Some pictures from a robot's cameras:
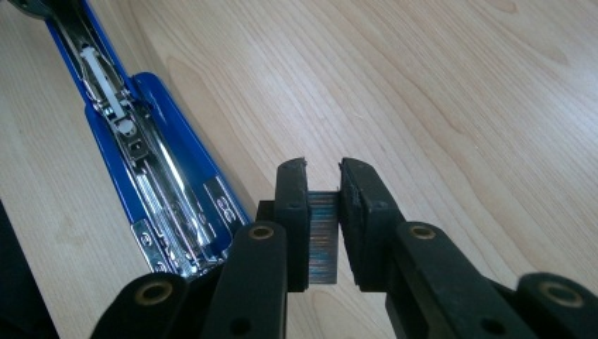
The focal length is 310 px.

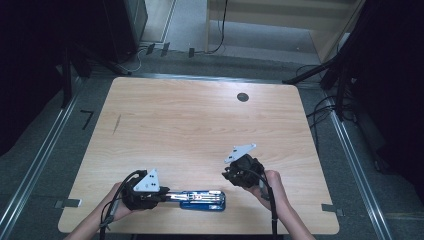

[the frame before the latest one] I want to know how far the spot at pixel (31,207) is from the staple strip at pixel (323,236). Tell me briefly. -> 18.5 centimetres or so.
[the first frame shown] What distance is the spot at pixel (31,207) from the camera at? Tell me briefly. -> 17.9 centimetres, roughly.
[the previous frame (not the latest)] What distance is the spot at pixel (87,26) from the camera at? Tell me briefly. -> 17.1 centimetres, roughly.
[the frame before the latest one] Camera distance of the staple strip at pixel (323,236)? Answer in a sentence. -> The staple strip at pixel (323,236) sits about 9.5 centimetres away.
